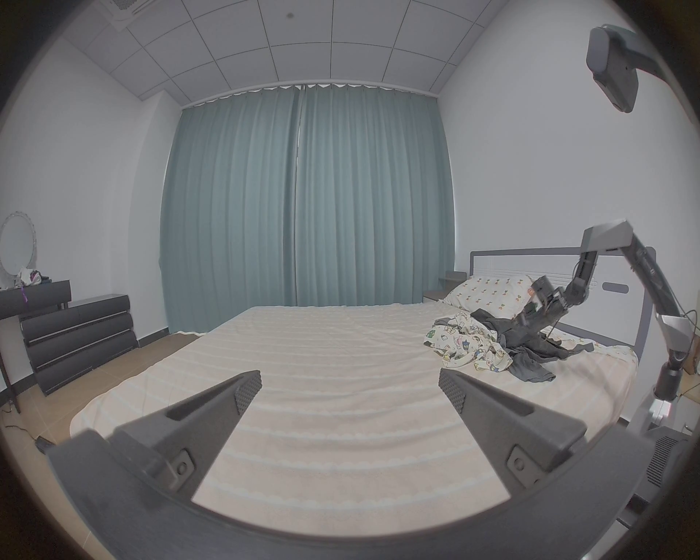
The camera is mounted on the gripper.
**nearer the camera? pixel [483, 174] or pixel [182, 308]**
pixel [483, 174]

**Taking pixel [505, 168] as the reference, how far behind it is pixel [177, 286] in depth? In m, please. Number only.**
0.60

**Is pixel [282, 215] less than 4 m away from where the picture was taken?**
Yes

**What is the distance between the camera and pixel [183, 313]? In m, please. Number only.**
1.69

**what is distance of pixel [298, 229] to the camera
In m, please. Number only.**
1.71

